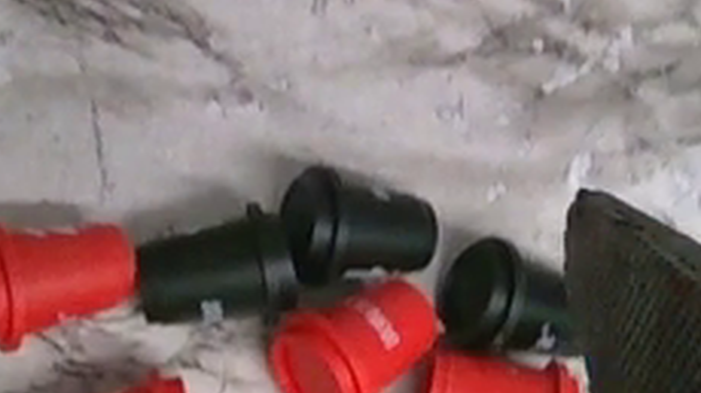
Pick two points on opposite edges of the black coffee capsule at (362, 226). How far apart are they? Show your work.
True size ≈ 4.8 cm
Edges: (284, 226), (437, 226)
Size in pixels = 437 - 284 = 153 px
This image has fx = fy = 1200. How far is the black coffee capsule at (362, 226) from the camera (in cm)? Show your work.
Depth = focal length · true size / size in pixels = 1200 · 4.8 / 153 = 37.6 cm
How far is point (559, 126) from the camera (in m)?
0.41
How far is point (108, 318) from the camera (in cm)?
35.4
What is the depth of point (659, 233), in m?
0.12
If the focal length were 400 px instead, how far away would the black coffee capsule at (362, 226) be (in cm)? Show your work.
Depth = focal length · true size / size in pixels = 400 · 4.8 / 153 = 12.5 cm
